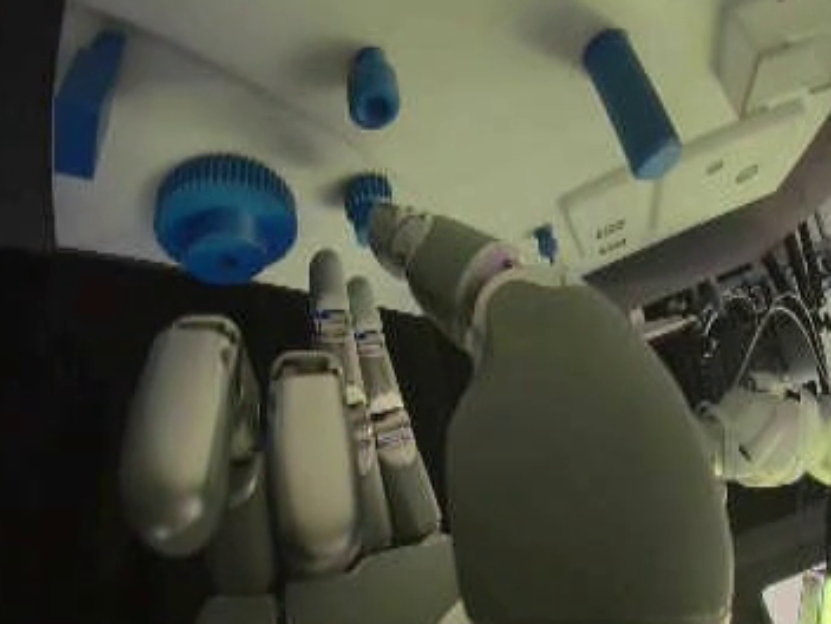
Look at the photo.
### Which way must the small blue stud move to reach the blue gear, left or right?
left

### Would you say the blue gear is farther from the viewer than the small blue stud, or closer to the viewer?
farther

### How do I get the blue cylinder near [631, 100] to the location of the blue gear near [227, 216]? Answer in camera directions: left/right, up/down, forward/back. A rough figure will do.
left 14 centimeters, down 2 centimeters and forward 3 centimeters

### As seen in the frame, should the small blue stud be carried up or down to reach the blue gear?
down

